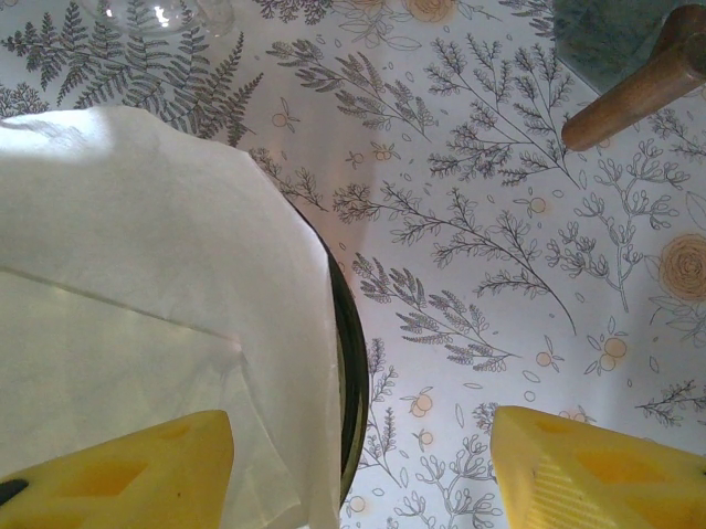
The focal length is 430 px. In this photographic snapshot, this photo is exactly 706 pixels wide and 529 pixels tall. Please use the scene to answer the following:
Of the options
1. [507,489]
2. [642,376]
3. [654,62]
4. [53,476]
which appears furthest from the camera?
[642,376]

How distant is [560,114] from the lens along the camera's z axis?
253 mm

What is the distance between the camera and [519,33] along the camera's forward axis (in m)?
0.255

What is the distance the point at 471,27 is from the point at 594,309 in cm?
18.3

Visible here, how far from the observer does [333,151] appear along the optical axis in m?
0.255

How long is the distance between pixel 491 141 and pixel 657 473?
0.218 m

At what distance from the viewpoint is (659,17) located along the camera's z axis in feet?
0.834

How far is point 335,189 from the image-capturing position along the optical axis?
25.4 cm

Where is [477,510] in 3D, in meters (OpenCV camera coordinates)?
(0.072, 0.142, 0.245)

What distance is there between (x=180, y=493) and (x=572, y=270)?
0.791 ft

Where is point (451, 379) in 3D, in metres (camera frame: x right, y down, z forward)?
(0.057, 0.066, 0.248)

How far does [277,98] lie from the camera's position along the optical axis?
10.10 inches

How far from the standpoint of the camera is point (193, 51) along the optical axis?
0.258 m

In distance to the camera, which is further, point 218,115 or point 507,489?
point 218,115

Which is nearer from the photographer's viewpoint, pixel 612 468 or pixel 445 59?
pixel 612 468

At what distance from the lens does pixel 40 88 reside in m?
0.259

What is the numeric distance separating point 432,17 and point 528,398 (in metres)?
0.232

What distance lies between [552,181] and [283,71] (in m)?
0.173

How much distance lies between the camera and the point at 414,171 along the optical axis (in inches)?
9.97

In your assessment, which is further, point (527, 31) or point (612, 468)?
point (527, 31)

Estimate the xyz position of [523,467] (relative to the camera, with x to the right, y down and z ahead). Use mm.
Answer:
(31, 37, 79)

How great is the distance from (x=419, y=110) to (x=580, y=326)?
15.7 centimetres

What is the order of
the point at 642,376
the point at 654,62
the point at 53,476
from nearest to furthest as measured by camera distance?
1. the point at 53,476
2. the point at 654,62
3. the point at 642,376
